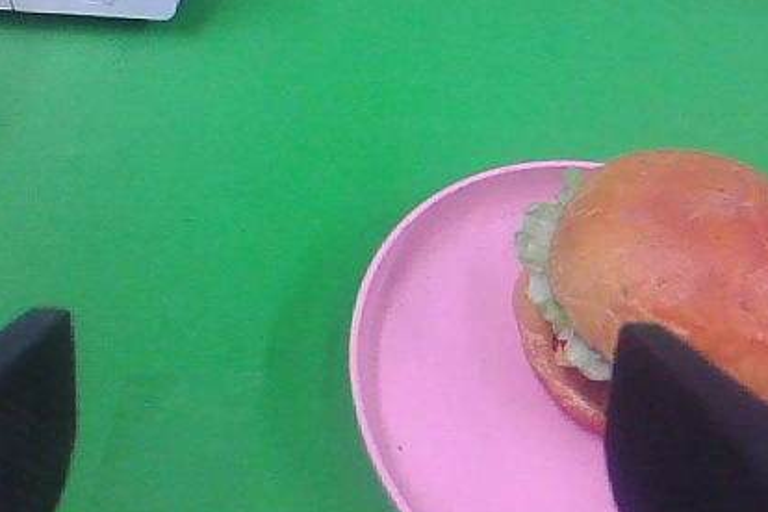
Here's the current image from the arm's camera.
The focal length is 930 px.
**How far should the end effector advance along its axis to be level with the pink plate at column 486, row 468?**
19.8 centimeters

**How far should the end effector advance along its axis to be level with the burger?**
18.7 centimeters

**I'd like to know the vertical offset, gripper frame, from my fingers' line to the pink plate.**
down: 17.1 centimeters

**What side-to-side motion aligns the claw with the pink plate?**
right: 5.1 centimeters

